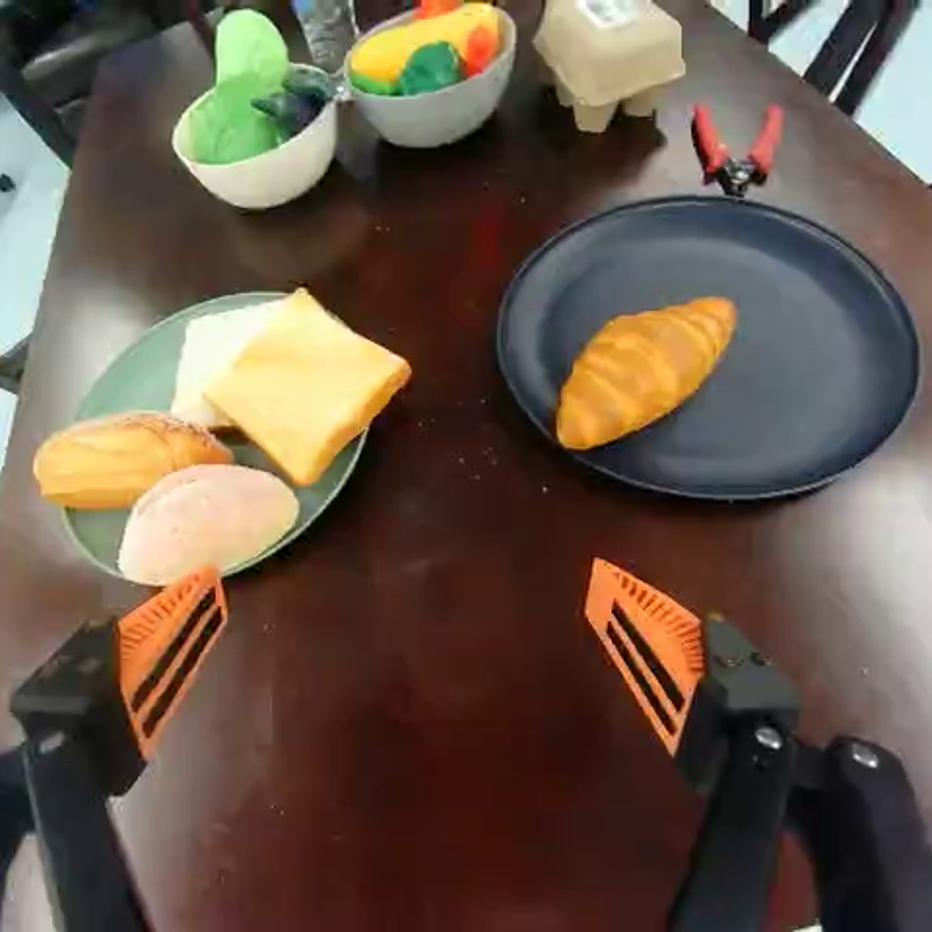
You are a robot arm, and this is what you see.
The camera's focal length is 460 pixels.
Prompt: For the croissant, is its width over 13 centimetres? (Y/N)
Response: N

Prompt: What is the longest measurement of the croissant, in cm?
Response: around 12.8 centimetres

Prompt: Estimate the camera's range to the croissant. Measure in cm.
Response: around 26.7 centimetres

